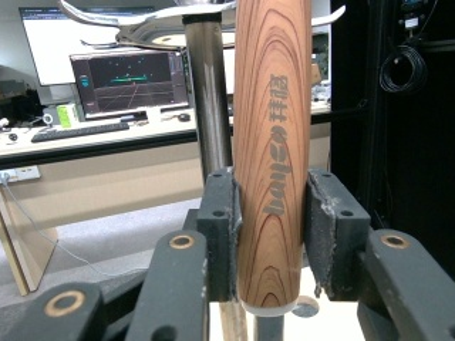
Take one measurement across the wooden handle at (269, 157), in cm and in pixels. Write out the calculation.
Real size ~ 2.3 cm
Edges: (233, 157), (307, 157)
Size in pixels = 307 - 233 = 74 px
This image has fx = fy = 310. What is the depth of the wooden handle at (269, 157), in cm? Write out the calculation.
Depth = focal length * real size / size in pixels = 310 * 2.3 / 74 = 9.6 cm
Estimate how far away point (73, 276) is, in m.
1.736
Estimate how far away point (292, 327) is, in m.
0.461
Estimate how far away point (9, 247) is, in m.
1.528
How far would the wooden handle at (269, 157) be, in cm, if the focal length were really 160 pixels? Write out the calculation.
Depth = focal length * real size / size in pixels = 160 * 2.3 / 74 = 5.0 cm
